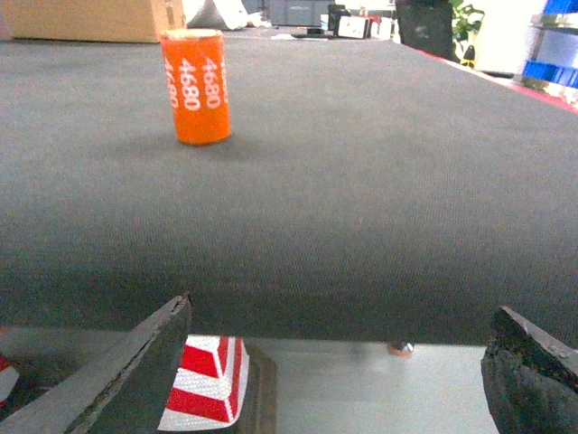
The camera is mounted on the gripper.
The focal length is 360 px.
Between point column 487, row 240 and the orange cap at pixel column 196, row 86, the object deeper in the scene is the orange cap at pixel column 196, row 86.
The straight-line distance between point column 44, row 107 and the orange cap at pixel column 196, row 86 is 24.2 cm.
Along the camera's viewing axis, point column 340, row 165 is 27.3 cm out.
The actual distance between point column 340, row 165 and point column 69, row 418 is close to 23.8 cm.
